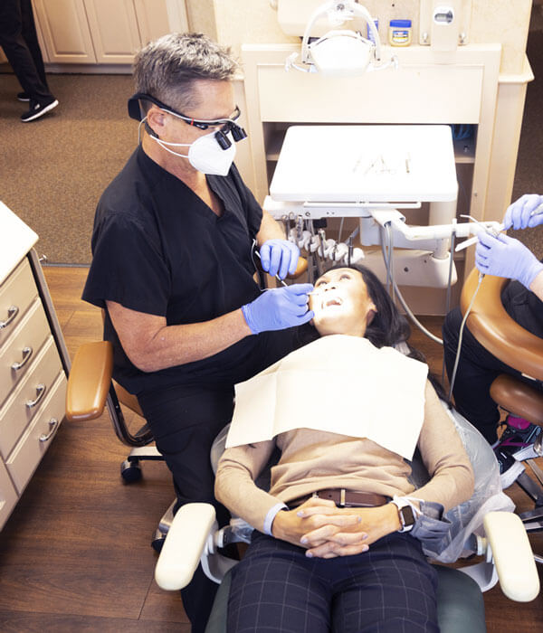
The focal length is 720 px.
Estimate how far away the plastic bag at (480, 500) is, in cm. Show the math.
Edges: (498, 465), (421, 545)
Real span ~ 20.0 cm
Apparent span = sqrt((498 - 421)**2 + (545 - 465)**2) = 111 px
Depth = focal length * real span / apparent span = 720 * 20.0 / 111 = 129.7 cm
